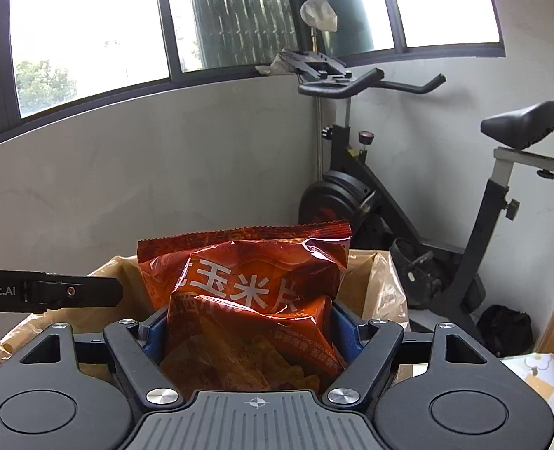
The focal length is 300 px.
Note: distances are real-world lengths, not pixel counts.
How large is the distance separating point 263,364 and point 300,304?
0.028m

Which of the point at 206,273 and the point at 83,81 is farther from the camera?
the point at 83,81

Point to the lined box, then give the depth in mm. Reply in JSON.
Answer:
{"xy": [374, 276], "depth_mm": 228}

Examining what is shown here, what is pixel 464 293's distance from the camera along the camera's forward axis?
0.817 meters

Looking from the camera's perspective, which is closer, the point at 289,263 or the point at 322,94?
the point at 289,263

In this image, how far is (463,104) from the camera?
0.870 metres

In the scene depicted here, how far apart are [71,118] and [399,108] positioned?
124.3 centimetres

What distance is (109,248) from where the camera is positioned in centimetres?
105.5

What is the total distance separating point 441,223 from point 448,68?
0.600m

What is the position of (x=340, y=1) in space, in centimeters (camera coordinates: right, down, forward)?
(35.7, -116.9, 128.4)

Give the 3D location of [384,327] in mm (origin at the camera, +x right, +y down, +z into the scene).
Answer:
(34, 32, 89)

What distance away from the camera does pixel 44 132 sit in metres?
0.817

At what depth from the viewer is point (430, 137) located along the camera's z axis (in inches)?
40.84

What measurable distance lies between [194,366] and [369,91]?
1.339m

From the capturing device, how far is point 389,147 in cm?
123.4

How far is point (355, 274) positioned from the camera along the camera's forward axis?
9.81 inches

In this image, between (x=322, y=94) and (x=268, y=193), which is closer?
(x=322, y=94)

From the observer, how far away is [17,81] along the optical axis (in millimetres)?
815
